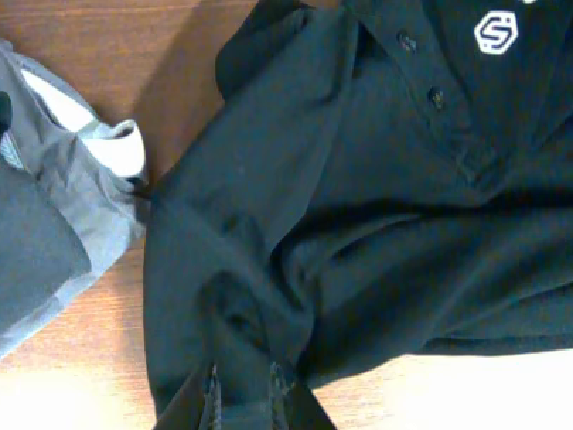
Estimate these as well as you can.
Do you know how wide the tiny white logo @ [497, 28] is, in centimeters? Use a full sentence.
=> Edge to edge, the tiny white logo @ [497, 28] spans 2.5 centimeters.
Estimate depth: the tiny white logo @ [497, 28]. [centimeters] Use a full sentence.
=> The z-distance from the camera to the tiny white logo @ [497, 28] is 25.9 centimeters.
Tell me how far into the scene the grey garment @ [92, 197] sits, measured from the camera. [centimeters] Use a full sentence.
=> The distance from the camera to the grey garment @ [92, 197] is 25.8 centimeters.
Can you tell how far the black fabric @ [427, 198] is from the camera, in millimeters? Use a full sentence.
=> The distance between the lens and the black fabric @ [427, 198] is 278 millimeters.
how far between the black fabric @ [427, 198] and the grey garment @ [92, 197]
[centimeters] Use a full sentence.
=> As the crow flies, the black fabric @ [427, 198] to the grey garment @ [92, 197] is 19.7 centimeters.
